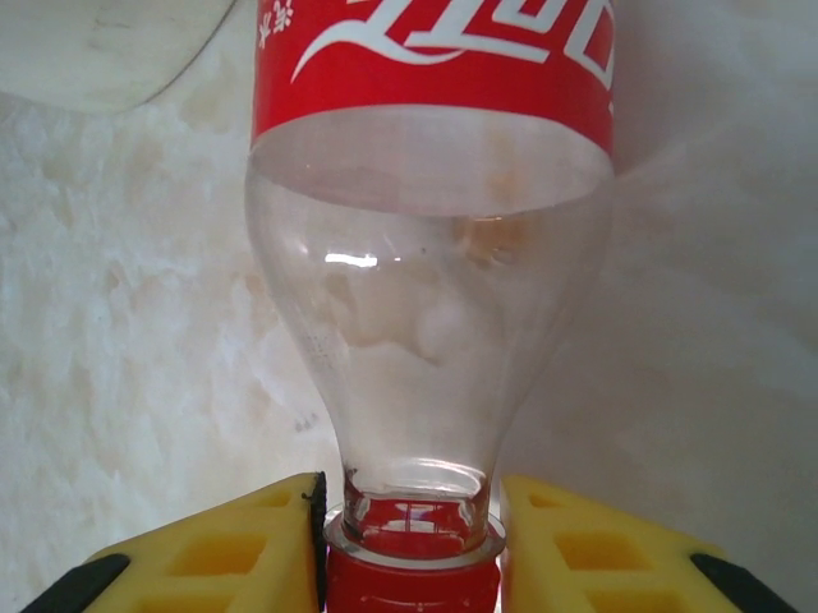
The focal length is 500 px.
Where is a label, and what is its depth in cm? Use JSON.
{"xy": [534, 58], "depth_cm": 6.7}
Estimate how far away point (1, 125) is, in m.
0.299
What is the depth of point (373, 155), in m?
0.068
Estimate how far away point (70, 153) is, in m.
0.246
